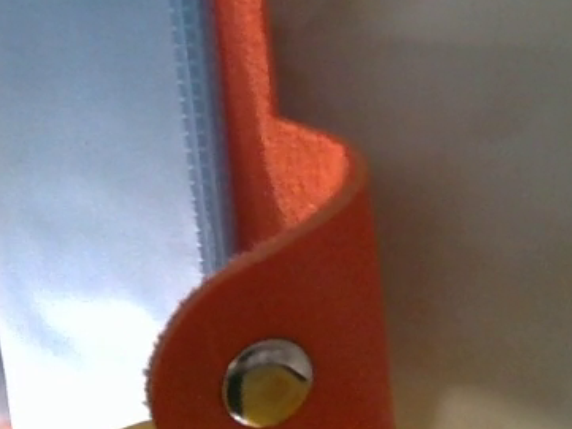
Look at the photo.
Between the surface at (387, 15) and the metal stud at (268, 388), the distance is 2.0 in.
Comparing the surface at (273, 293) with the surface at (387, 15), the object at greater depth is the surface at (387, 15).
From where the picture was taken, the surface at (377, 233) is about 3.5 in away.
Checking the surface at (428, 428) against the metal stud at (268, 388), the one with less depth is the metal stud at (268, 388).
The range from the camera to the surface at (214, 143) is 3.0 in.
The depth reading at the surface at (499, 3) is 3.0 in.
